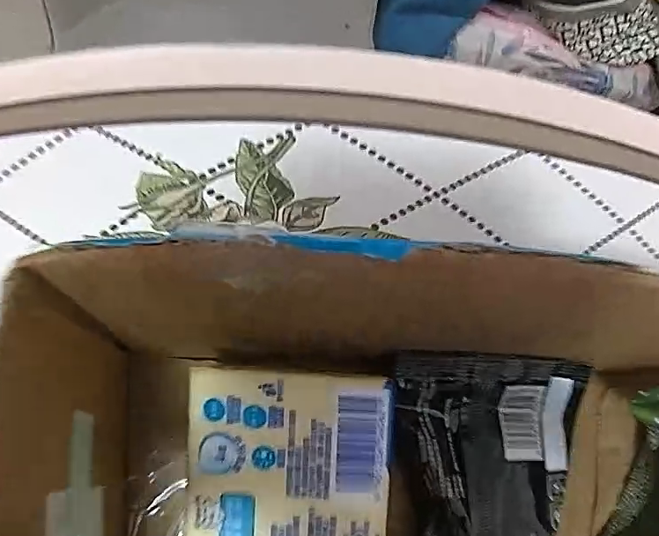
distance camera to the black pack: 17.3 centimeters
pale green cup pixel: no pale green cup in view
yellow pack pixel: (288, 517)
